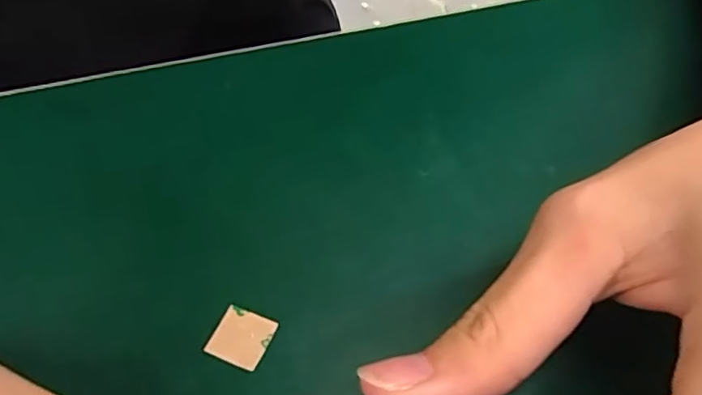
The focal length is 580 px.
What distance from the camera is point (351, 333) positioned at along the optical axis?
0.527 feet

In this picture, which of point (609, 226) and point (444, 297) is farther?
point (444, 297)

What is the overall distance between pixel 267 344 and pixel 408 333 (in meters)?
0.040

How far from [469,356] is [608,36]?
0.202 m

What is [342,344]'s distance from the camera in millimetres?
159

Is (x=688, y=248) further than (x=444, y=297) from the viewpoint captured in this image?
No

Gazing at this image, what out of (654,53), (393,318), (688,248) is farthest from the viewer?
(654,53)

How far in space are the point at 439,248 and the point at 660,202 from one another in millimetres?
68

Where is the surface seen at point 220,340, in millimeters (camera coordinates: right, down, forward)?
(-36, 40, 161)

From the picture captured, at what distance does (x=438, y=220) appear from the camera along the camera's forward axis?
0.188m

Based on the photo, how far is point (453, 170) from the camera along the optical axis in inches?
7.87

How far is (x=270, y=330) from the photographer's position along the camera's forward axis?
0.163m

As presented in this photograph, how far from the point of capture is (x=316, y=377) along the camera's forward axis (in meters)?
0.154

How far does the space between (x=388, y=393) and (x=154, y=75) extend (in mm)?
156

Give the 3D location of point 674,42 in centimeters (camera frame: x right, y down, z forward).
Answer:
(14.7, -7.0, 26.2)

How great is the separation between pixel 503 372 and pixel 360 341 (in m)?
0.047

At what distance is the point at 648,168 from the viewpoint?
0.448 feet

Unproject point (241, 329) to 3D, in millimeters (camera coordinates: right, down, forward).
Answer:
(-31, 37, 163)

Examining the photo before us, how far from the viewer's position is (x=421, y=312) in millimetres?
163

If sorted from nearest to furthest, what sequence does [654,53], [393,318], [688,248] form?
[688,248]
[393,318]
[654,53]

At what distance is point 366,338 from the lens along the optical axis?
159mm
